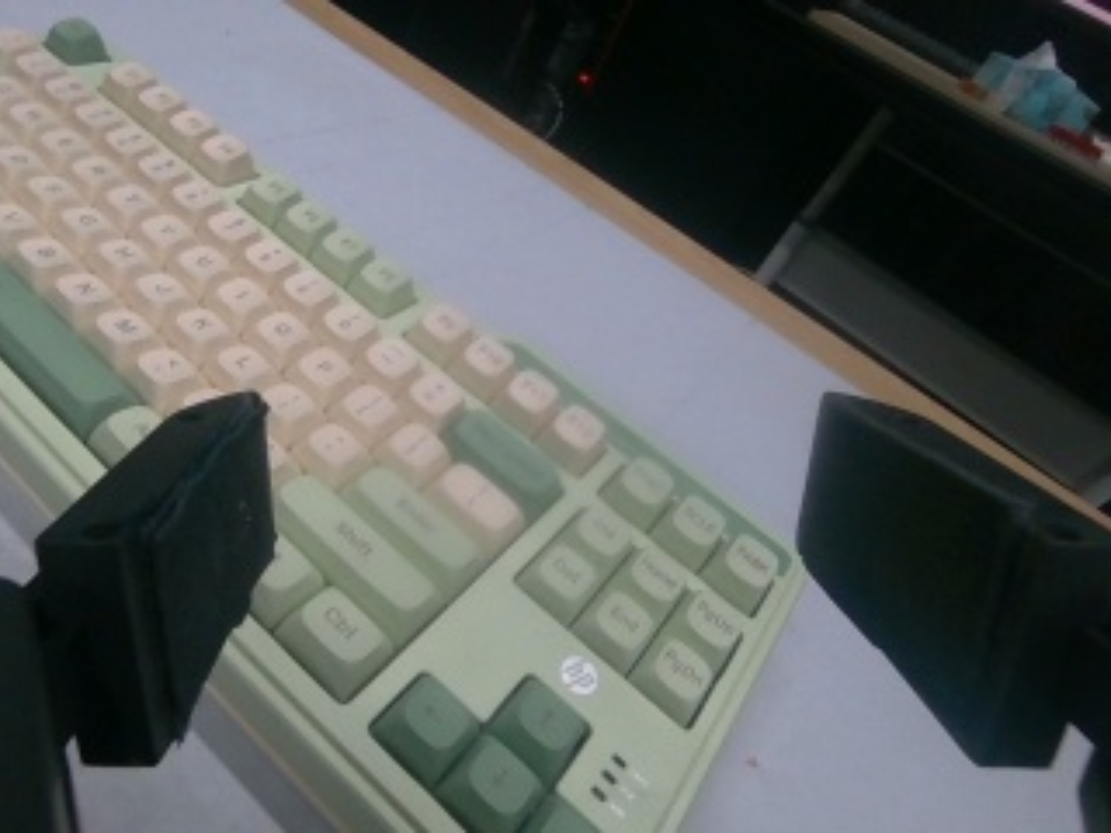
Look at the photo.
### With y pointing up, when moving the mouse from the Ctrl key at column 335, row 640 to the green space bar, is the vertical offset negative or positive?
positive

### In a horizontally flipped copy of this photo, which side would the green space bar be on compared with the Ctrl key at column 335, row 640, left or right?
right

### Which of the green space bar or the Ctrl key at column 335, row 640 survives longer if the picture is cropped upward from its bottom?
the green space bar

### If I want to set a napkin beside the green space bar on the side away from the Ctrl key at column 335, row 640, which side of the green space bar is that in the image, left or right?
left

